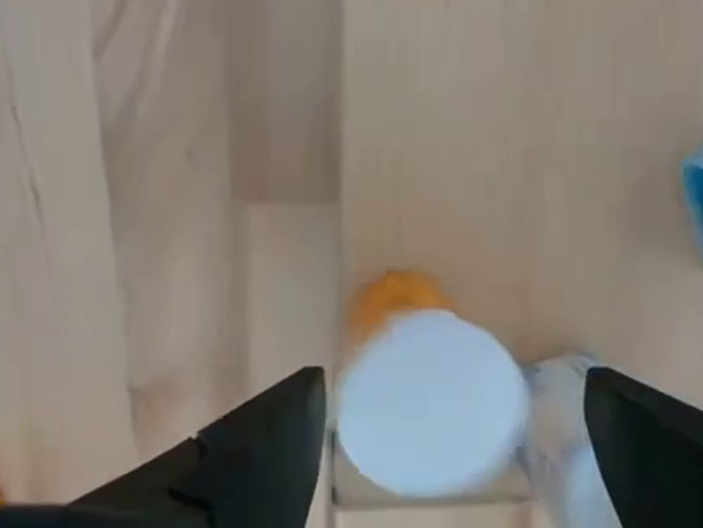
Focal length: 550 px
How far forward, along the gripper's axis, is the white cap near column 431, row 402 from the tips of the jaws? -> Roughly 1.2 centimetres.
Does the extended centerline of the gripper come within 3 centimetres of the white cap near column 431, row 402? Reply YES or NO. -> YES.
